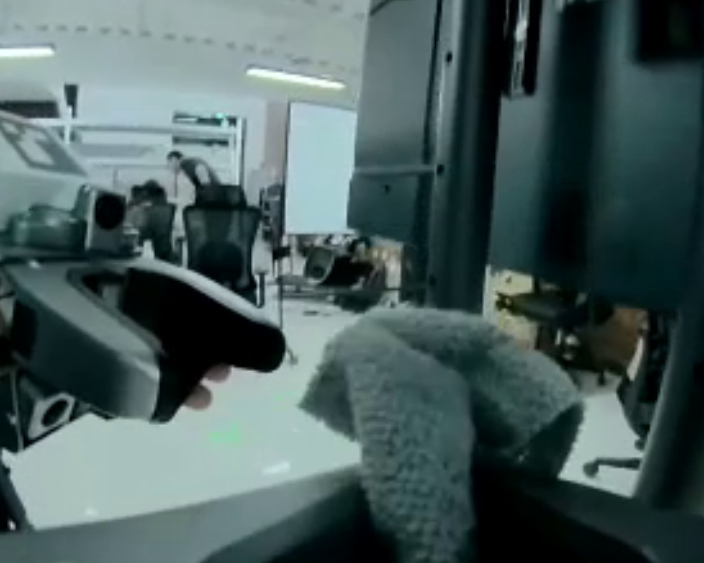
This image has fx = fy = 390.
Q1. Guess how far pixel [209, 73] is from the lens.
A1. 443.8 centimetres

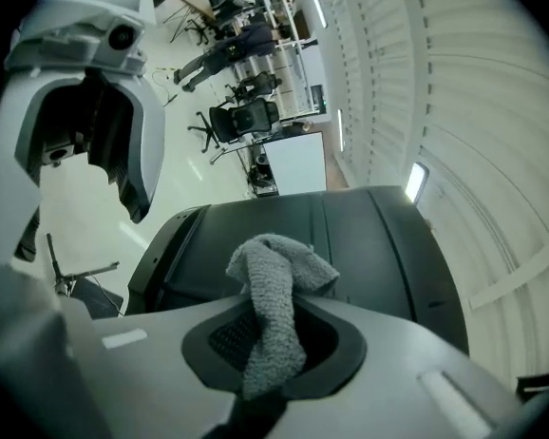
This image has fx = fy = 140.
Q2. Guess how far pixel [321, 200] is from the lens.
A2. 32.1 centimetres

